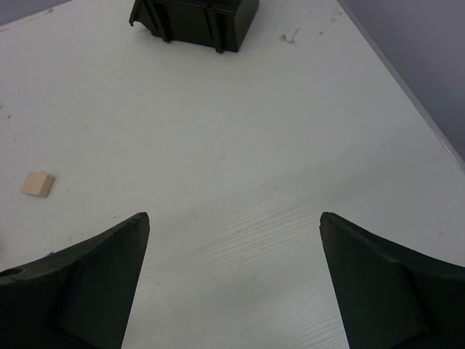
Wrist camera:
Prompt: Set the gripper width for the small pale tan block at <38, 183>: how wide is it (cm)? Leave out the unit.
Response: 3.5

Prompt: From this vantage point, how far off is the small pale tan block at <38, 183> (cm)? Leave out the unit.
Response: 36.0

